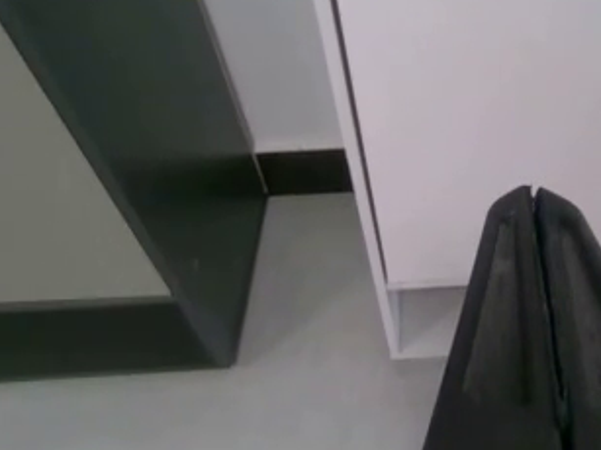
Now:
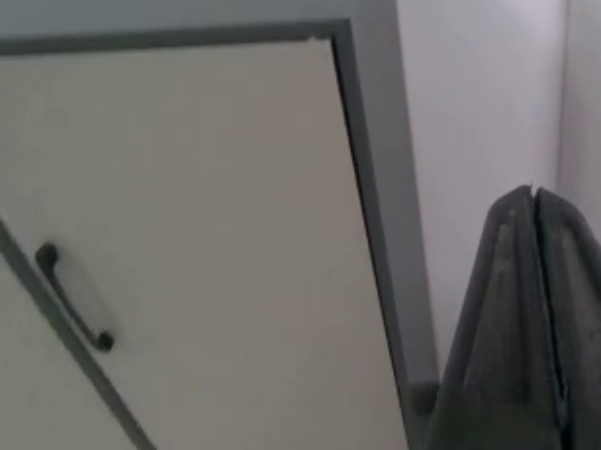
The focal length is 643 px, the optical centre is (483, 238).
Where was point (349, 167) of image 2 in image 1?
out of view
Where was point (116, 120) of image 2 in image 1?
out of view
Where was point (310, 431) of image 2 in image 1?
out of view
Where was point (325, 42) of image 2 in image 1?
out of view
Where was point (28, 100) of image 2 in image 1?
out of view
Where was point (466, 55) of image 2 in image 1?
out of view
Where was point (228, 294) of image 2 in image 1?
out of view
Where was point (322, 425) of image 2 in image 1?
out of view
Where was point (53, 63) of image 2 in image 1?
out of view
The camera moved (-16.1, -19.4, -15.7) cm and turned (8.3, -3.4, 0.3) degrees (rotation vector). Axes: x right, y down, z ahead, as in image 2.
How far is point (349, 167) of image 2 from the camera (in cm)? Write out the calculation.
Match in image 1: out of view, so can't triangulate
Estimated depth ≈ 37.4 cm
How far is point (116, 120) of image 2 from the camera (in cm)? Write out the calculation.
Match in image 1: out of view, so can't triangulate
Estimated depth ≈ 34.5 cm
